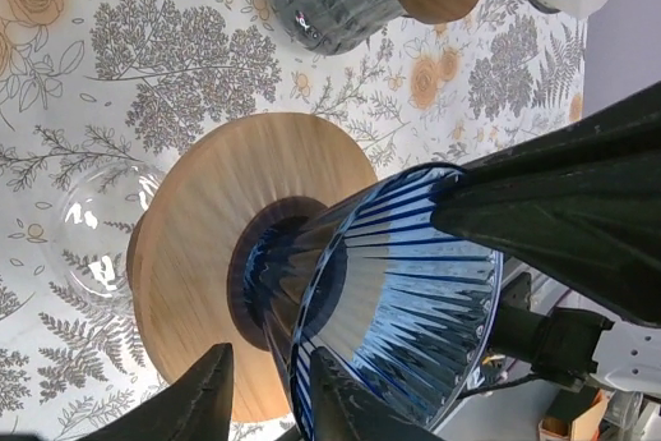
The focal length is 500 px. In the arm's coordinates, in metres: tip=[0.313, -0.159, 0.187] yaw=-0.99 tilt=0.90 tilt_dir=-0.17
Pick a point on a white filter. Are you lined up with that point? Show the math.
White filter: at (586, 3)
Spot straight below the gripper: (268, 354)
Offset right in the picture ≈ 0.174 m
Offset up in the picture ≈ 0.126 m
Picture right, in the arm's axes = (cos(yaw), sin(yaw)) = (cos(-0.99), sin(-0.99)) = (0.549, -0.836)
Picture up, in the arm's axes = (-sin(yaw), cos(yaw)) = (0.836, 0.549)
Move = offset right × picture right + offset up × picture up = 0.174 × (0.549, -0.836) + 0.126 × (0.836, 0.549) = (0.201, -0.076) m
New position = tip + move = (0.313, -0.159) + (0.201, -0.076) = (0.514, -0.235) m
Distance to move = √(0.201² + (-0.076)²) = 0.215 m
Lined up (within 0.02 m)? 0.215 ≥ 0.02, so no
